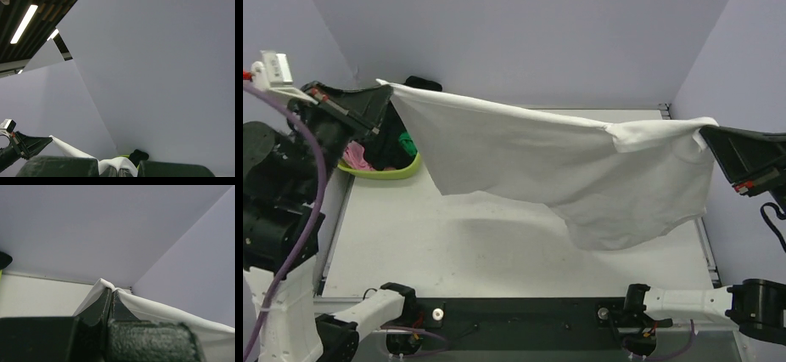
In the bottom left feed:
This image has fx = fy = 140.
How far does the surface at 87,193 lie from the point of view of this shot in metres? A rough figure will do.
0.54 meters.

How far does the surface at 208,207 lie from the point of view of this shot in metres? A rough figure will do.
0.81 meters.

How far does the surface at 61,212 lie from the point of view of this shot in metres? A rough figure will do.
0.57 meters.

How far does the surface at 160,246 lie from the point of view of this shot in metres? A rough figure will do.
0.95 meters.

